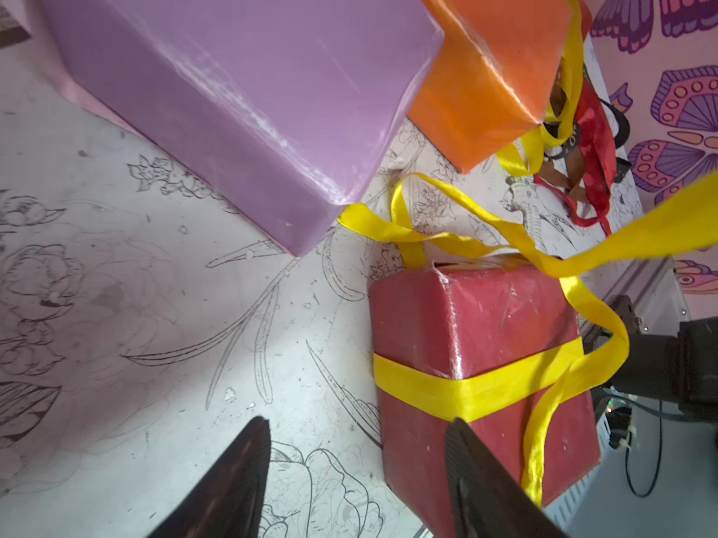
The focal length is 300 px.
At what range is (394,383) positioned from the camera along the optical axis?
0.189m

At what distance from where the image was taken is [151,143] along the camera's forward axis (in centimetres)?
16.2

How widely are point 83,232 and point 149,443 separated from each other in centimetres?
10.2

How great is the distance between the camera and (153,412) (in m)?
0.153

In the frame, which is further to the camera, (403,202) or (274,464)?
(403,202)

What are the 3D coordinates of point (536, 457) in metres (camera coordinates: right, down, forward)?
(0.096, 0.096, 0.165)

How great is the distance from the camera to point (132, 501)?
0.146 m

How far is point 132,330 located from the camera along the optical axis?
0.152m

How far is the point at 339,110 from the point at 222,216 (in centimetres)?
9.3

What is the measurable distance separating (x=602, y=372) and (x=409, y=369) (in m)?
0.105

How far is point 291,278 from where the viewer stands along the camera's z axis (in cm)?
19.4

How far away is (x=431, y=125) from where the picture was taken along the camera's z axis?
0.246 metres

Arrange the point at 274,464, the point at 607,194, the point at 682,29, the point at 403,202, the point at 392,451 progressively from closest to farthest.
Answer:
the point at 274,464
the point at 392,451
the point at 403,202
the point at 607,194
the point at 682,29

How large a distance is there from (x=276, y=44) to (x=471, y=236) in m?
0.218

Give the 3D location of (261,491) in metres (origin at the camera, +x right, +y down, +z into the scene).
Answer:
(-0.022, 0.048, 0.070)

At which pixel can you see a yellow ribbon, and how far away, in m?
(470, 396), 0.154 m

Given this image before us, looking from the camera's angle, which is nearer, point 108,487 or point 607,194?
point 108,487

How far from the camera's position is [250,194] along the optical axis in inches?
5.95
